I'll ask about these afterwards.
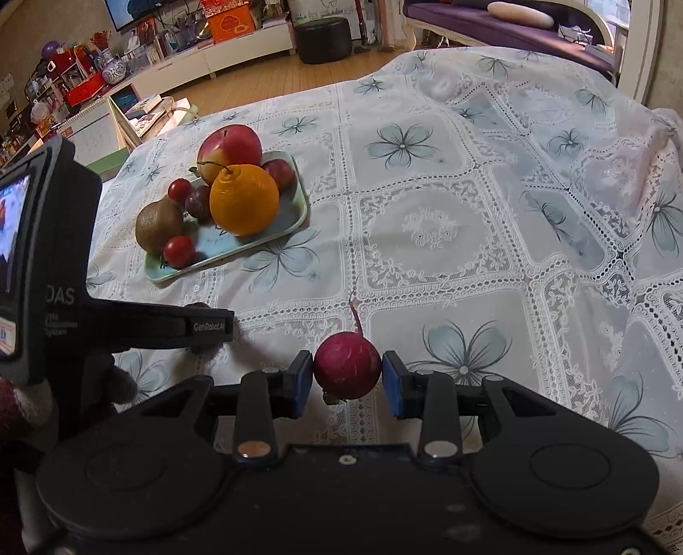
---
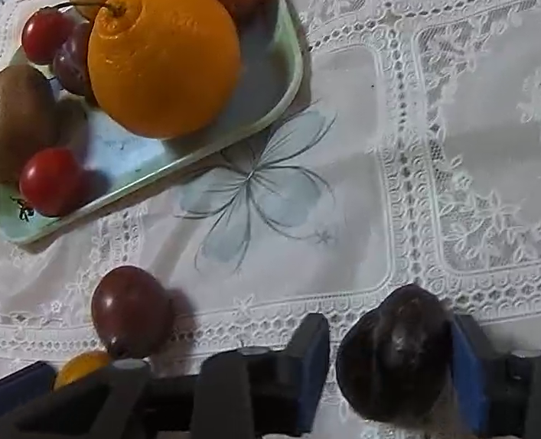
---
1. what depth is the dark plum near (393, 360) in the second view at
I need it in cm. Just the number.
13.0
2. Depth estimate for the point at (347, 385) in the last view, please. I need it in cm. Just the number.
14.0
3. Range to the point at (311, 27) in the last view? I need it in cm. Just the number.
25.1
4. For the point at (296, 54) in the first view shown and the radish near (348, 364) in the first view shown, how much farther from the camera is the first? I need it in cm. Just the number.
196.8
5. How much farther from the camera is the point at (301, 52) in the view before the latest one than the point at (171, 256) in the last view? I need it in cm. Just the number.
157.0
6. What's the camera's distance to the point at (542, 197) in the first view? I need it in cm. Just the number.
28.4
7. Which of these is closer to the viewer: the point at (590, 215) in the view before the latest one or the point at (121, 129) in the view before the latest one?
point at (590, 215) in the view before the latest one
